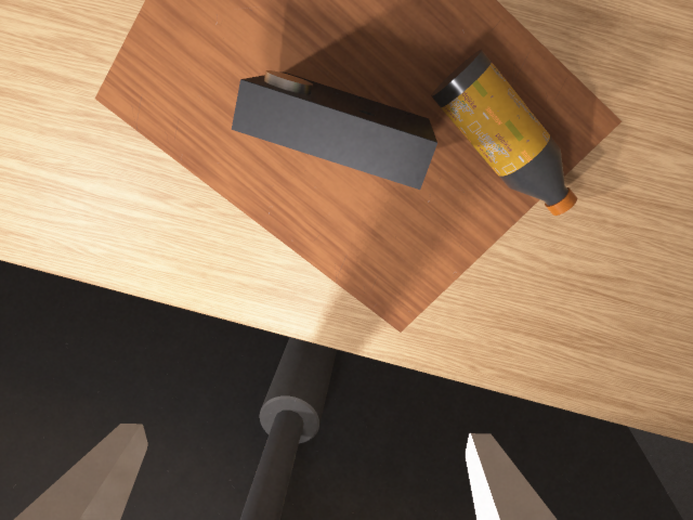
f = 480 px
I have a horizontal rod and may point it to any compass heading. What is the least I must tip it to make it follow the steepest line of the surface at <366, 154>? 0°
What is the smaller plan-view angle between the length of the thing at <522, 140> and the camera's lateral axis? 46°
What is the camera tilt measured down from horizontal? 66°
